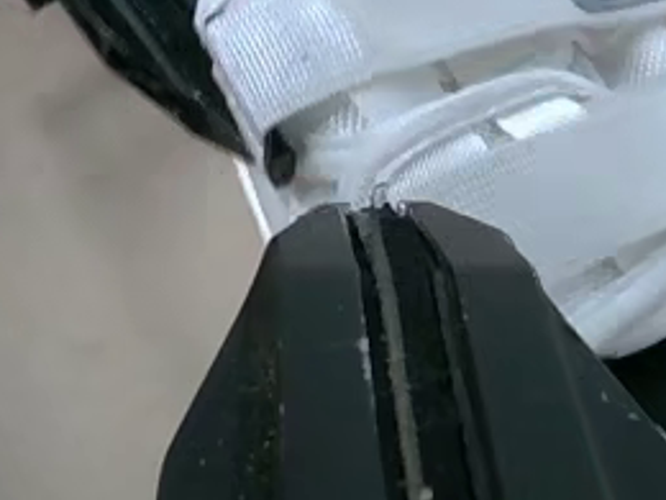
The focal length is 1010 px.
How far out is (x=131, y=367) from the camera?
0.210 meters

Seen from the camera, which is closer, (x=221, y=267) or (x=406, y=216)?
(x=406, y=216)

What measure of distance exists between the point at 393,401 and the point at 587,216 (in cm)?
9.1

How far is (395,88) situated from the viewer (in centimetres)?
16.0

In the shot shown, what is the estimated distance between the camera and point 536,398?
6.8 cm

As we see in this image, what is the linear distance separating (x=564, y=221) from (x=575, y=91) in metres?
0.025

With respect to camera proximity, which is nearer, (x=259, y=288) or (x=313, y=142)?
(x=259, y=288)

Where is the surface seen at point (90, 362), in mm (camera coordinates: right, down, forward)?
(-51, 23, 212)

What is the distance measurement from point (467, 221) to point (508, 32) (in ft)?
0.300

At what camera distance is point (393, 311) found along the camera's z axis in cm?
7.2

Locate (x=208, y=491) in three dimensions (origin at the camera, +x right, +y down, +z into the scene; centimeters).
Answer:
(-0.8, 1.5, 6.5)

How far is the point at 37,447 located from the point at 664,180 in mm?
130

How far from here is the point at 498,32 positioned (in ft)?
0.544

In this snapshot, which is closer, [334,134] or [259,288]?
[259,288]

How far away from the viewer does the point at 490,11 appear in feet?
0.554

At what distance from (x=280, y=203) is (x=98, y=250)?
6.9 cm

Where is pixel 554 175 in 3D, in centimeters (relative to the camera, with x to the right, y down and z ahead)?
(3.3, -1.1, 15.1)

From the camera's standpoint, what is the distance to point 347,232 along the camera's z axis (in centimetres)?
7.7

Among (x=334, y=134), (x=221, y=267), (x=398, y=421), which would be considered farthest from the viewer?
(x=221, y=267)

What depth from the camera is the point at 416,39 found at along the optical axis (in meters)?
0.161

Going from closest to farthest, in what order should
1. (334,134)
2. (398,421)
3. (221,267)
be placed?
(398,421), (334,134), (221,267)

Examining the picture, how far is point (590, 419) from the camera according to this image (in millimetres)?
69
